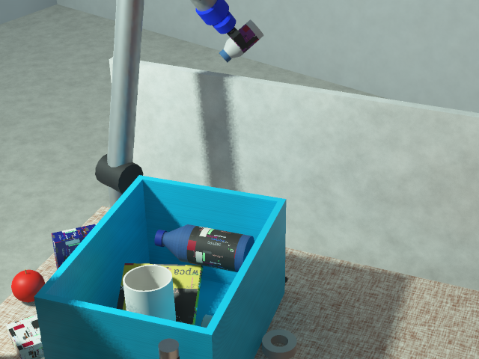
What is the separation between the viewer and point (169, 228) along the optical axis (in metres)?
1.695

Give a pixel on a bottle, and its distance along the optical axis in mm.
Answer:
(206, 246), 1487 mm

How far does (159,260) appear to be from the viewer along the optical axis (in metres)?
1.747

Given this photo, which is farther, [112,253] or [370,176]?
[370,176]

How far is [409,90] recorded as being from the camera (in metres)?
4.344

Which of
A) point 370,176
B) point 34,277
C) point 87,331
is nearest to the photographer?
point 87,331

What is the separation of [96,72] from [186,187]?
3.313m

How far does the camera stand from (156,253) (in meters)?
1.739

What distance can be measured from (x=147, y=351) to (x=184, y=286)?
0.211m

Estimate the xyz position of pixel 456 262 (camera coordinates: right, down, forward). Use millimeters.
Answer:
(464, 178, 1814)

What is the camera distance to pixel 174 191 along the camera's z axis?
1644mm

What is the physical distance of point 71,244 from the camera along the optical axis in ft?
5.627

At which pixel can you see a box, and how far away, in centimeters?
(26, 337), 155.0 centimeters

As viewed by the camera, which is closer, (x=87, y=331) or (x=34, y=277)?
(x=87, y=331)

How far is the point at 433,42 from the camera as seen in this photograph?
13.592 feet

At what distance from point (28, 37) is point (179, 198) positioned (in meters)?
3.952

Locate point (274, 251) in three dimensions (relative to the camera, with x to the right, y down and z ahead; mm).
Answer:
(64, 132, 1558)

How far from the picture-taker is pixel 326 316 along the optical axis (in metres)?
1.632

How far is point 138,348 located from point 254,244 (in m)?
0.273
